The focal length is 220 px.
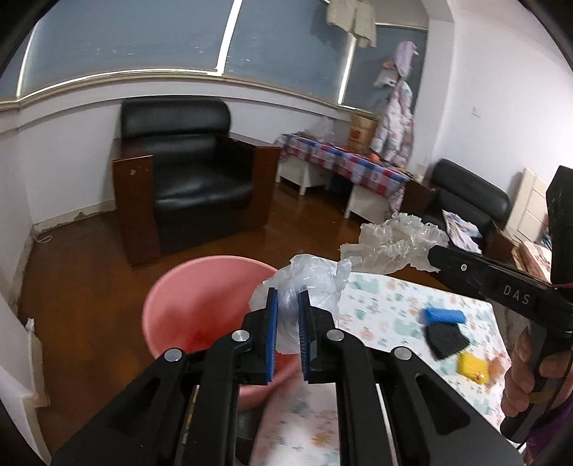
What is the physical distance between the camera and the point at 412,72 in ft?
4.727

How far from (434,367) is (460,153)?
79.89 inches

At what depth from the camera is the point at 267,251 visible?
1.260m

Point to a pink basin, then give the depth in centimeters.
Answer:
(200, 308), 35.7 centimeters

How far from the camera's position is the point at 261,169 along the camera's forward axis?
1.159m

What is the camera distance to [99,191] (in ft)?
3.692

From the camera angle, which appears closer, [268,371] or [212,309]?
[268,371]

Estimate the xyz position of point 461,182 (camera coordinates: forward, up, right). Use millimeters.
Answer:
(1395, 455, 1473)

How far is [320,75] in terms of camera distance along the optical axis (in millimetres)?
1877

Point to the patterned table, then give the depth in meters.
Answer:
(401,305), 0.378 meters

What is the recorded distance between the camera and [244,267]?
355 mm

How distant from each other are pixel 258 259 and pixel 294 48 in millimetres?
1891

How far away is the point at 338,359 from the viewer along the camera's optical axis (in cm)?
6.9

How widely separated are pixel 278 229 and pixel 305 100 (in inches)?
55.77

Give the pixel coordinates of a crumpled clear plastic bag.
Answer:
(307,280)

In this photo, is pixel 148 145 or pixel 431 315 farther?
pixel 148 145

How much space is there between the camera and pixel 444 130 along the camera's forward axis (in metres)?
1.485

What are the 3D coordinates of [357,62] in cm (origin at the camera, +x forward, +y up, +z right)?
(189.2, 202.7, 82.5)

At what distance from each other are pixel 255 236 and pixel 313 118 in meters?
1.601

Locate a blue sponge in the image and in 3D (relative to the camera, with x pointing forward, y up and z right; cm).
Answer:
(443, 315), at (32.3, -15.1, 29.8)

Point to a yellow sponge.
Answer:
[472, 366]

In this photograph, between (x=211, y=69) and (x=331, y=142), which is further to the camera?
(x=331, y=142)
